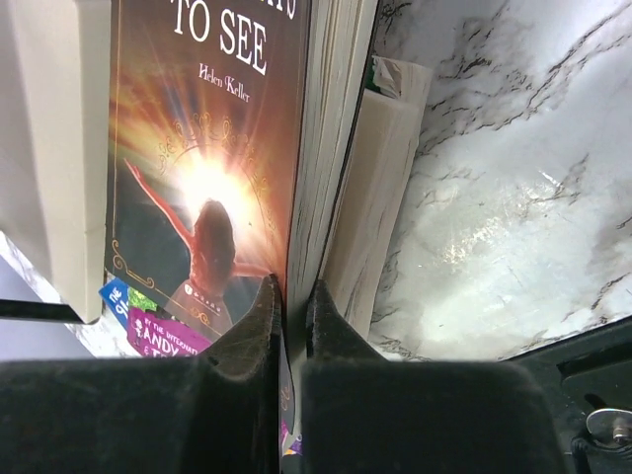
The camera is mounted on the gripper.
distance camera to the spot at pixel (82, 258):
0.421 m
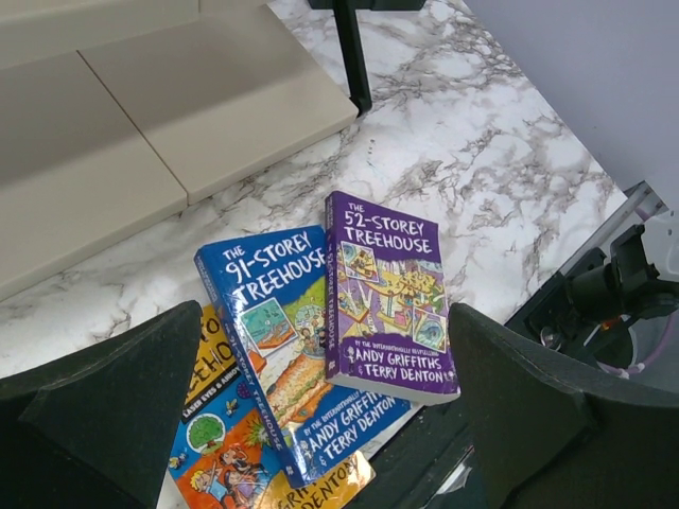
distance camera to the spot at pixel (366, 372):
0.335 m
